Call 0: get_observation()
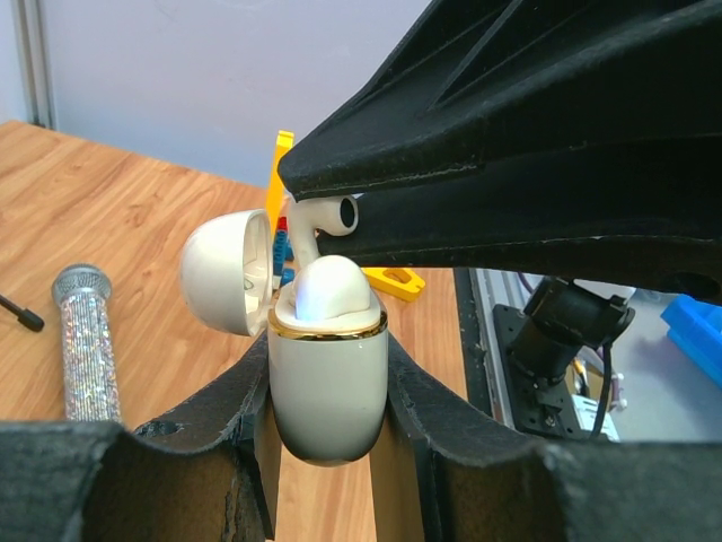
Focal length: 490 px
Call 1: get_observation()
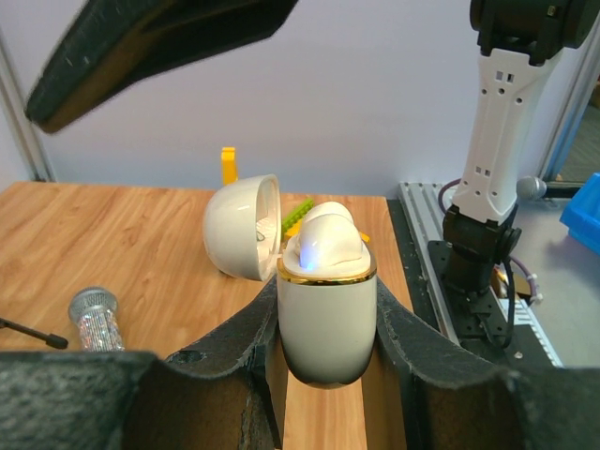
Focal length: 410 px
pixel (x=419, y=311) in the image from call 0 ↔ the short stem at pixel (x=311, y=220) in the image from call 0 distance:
51 cm.
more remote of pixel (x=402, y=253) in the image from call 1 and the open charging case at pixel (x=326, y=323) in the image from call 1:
Pixel (x=402, y=253) in the image from call 1.
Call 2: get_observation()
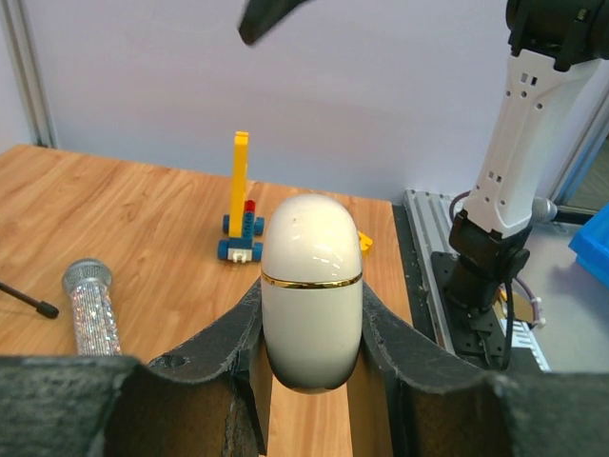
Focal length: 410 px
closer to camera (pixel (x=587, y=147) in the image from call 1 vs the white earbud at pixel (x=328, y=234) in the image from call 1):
The white earbud at pixel (x=328, y=234) in the image from call 1.
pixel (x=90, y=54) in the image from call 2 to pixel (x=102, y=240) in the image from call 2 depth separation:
15 cm.
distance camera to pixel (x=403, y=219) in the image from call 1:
75 cm.
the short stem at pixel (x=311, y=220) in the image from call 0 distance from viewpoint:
11 cm.
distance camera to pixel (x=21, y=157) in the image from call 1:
82 cm.
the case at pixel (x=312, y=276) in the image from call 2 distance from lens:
8 cm.
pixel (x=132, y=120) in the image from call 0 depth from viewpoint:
77 cm.
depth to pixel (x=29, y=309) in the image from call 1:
53 cm.
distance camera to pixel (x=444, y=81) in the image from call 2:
71 cm.
